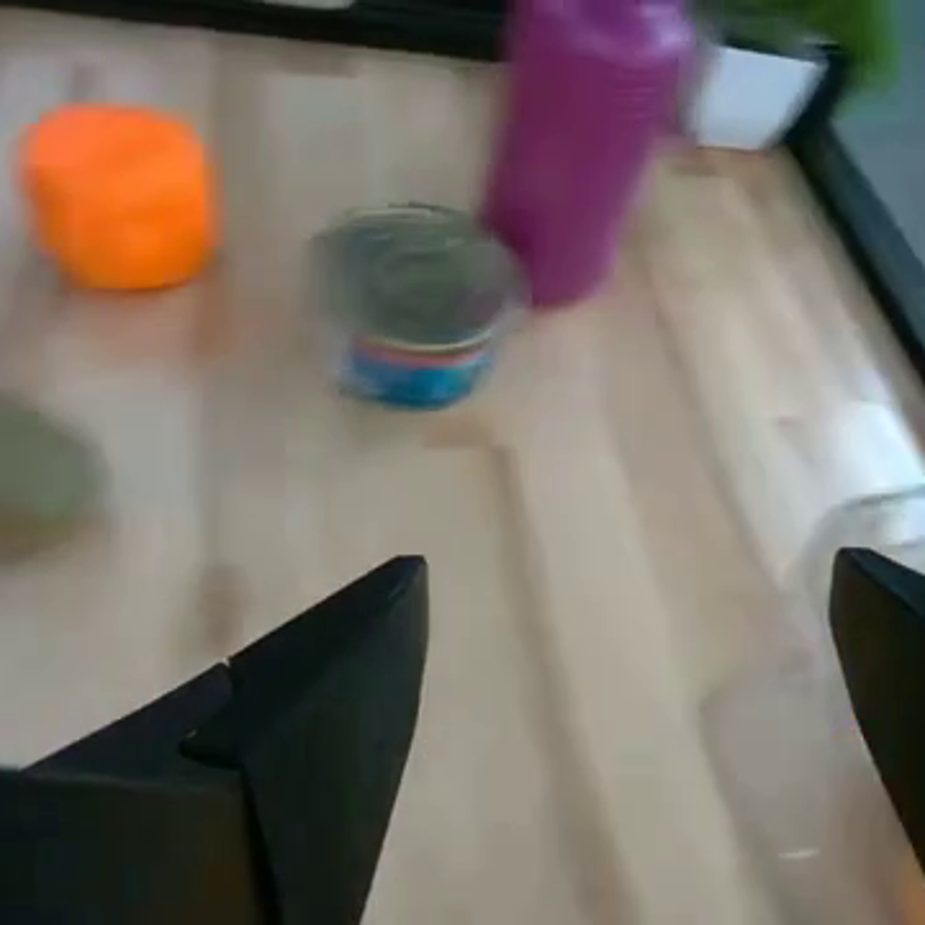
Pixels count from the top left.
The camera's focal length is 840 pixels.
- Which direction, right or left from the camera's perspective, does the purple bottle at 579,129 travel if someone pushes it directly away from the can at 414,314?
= right
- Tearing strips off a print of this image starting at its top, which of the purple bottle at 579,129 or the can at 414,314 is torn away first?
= the purple bottle
